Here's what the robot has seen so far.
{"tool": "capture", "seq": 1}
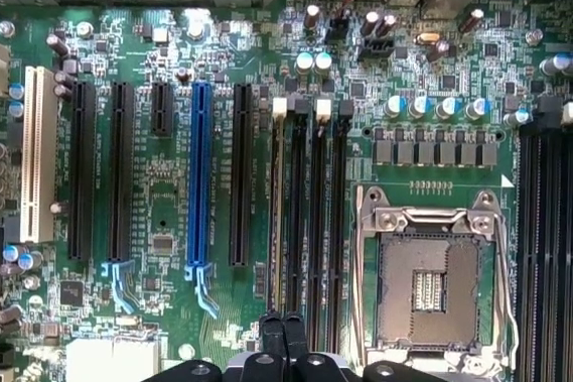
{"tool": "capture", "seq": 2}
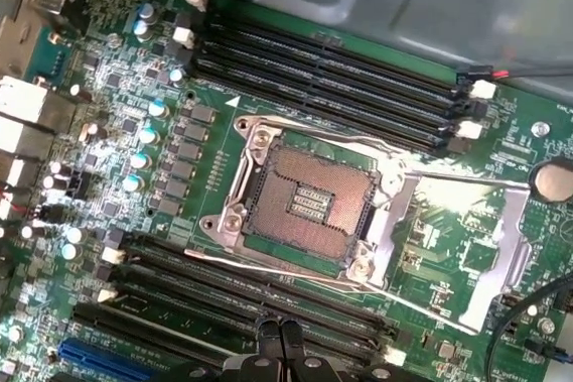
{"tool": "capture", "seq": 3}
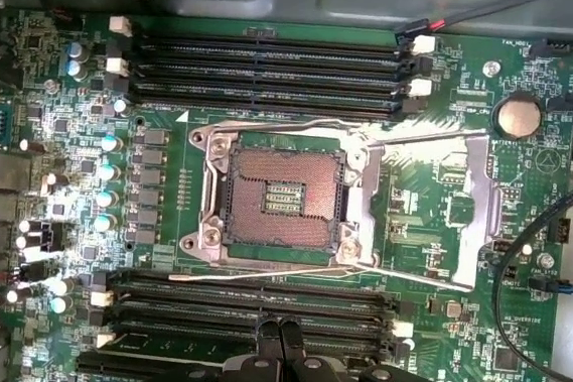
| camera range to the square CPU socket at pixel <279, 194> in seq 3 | 21 centimeters |
